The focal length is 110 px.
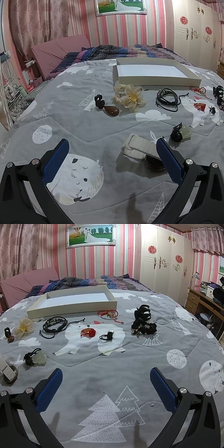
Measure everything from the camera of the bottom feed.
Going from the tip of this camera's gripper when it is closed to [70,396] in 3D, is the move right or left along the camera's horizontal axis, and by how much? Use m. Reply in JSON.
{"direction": "left", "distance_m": 0.053}

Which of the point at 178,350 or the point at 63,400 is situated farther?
the point at 178,350

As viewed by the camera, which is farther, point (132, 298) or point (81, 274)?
point (81, 274)

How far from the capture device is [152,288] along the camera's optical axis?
2.298m

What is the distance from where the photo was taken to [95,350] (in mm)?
210

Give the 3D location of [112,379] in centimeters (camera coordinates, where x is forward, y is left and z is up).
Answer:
(16.1, -0.2, -7.0)

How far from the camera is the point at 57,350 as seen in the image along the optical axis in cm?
20.2

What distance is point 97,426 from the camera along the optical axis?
0.098m

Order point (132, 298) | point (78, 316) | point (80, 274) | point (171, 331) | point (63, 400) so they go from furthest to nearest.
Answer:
point (80, 274)
point (132, 298)
point (78, 316)
point (171, 331)
point (63, 400)

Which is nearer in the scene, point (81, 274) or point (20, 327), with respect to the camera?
point (20, 327)

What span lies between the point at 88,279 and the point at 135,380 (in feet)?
8.613

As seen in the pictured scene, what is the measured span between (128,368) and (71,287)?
1.742 metres

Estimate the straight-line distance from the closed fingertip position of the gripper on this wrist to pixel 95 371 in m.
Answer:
0.052

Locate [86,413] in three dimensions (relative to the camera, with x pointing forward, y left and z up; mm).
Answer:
(111, 32, -105)

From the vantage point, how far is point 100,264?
2410mm

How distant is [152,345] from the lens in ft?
0.758

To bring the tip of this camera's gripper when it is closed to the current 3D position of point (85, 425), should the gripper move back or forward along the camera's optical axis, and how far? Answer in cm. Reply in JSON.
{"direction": "back", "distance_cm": 3.1}

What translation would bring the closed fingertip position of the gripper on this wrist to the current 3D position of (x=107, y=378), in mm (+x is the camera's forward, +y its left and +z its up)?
(33, 1, -31)

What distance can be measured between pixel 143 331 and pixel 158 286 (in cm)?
258.6

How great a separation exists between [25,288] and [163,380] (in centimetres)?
217.2

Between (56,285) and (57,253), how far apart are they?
5.362ft

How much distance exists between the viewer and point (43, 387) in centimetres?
6.6

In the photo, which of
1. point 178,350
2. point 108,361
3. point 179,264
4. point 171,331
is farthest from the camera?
point 179,264

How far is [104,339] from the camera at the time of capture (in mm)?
233

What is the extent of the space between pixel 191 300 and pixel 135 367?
8.118ft

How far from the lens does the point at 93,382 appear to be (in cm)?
15.4

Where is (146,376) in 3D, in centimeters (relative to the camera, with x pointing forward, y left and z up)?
(16.7, -6.0, -6.9)
